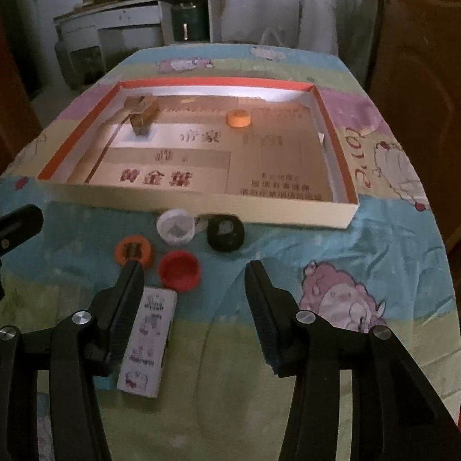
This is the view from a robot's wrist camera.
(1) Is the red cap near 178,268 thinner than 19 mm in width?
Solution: no
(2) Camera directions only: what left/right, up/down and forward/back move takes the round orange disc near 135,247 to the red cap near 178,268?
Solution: right by 34 mm, down by 13 mm, back by 12 mm
